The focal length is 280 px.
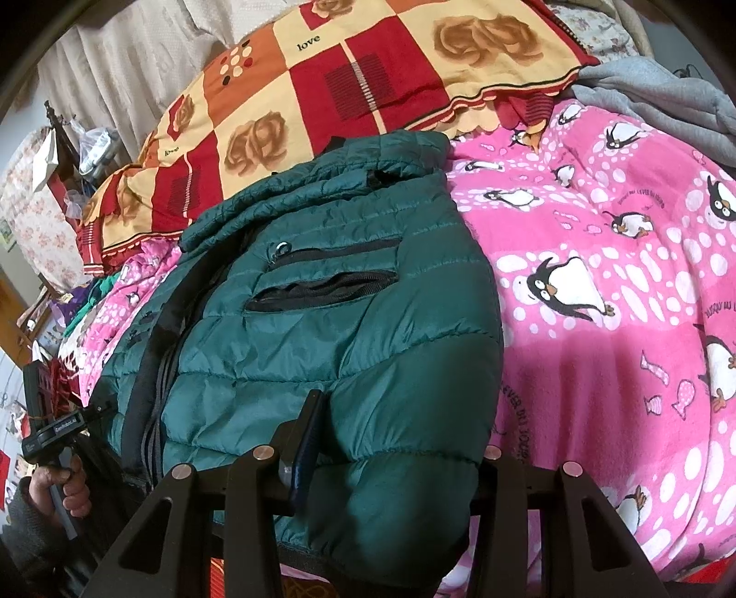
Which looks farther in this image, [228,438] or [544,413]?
[228,438]

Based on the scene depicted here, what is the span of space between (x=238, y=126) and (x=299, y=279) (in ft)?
2.017

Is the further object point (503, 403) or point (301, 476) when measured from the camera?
point (503, 403)

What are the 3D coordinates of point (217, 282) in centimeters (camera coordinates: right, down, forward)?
(-14.5, -3.9, 23.9)

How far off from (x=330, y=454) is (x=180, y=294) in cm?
23.0

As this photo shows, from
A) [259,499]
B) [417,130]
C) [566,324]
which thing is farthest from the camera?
[417,130]

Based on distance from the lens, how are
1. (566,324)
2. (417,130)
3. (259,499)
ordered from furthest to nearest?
(417,130), (566,324), (259,499)

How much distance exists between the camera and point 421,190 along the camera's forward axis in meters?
0.234

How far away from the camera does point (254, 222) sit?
0.314 m

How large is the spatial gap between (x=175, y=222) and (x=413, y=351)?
80.4cm

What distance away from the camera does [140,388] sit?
0.177m

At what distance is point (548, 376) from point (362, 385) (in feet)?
0.284

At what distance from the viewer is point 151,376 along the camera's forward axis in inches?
7.25

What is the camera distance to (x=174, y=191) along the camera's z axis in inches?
23.82

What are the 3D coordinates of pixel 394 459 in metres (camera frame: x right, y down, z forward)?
(0.007, 0.041, 0.079)

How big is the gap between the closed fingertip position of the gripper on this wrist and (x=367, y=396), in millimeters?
26

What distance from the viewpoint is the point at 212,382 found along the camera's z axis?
6.10 inches

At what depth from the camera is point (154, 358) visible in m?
0.192

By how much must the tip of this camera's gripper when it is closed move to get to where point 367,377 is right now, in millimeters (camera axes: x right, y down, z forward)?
(-2, -15, -15)

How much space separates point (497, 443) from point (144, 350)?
0.284 m

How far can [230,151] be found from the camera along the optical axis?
1.763 ft

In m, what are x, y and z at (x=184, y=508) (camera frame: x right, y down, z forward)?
(-0.046, 0.046, 0.048)

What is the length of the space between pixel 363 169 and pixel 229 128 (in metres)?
0.534

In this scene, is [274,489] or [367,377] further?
[367,377]

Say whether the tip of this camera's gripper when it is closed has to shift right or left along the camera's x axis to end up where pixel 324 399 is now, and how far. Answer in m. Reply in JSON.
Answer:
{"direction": "left", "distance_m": 0.020}

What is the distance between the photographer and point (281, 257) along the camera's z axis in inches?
8.53

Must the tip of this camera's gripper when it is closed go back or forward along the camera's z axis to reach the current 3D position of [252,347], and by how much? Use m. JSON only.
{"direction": "forward", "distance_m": 0.030}
